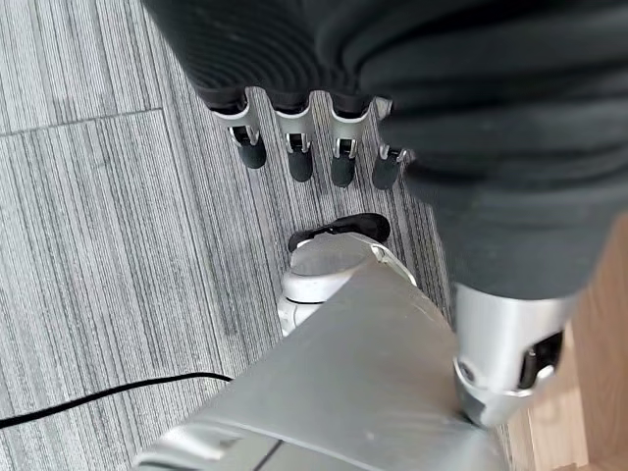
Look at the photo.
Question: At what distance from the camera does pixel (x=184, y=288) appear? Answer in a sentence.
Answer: It's roughly 54.3 centimetres from the lens.

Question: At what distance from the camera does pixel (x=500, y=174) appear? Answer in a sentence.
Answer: It's roughly 5.4 centimetres from the lens.

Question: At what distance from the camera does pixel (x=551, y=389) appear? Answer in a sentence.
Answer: It's roughly 55.0 centimetres from the lens.

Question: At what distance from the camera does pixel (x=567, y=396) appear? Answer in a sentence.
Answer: It's roughly 55.2 centimetres from the lens.

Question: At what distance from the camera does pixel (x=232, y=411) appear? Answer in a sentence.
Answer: It's roughly 8.5 centimetres from the lens.

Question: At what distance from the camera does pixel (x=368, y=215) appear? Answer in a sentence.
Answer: It's roughly 56.5 centimetres from the lens.

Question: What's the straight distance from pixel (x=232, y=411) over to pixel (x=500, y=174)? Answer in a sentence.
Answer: It's about 8.6 centimetres.

